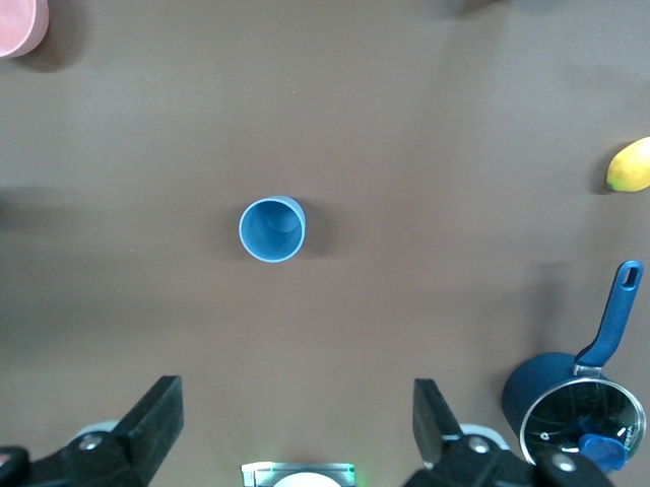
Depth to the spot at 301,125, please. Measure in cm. Approx. 54.5 cm.
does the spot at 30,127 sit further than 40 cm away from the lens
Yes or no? Yes.
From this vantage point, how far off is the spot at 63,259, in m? Approx. 0.604 m.
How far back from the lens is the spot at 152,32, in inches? Approx. 20.5 in.
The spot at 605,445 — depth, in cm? Approx. 50.9 cm.
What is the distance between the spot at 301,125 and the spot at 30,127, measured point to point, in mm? Approx. 387 mm.
